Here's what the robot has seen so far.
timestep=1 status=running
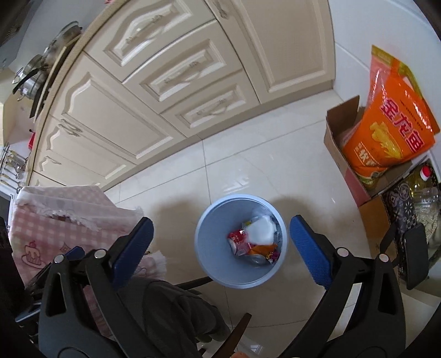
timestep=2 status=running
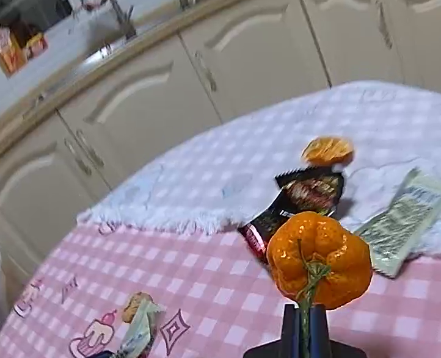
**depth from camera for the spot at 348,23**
103.2 cm

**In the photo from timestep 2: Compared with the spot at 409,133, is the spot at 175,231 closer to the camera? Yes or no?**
no

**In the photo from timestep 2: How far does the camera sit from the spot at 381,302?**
17.9 cm

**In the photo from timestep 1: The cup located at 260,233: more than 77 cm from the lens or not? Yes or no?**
no

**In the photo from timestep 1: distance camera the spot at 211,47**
45.7 cm

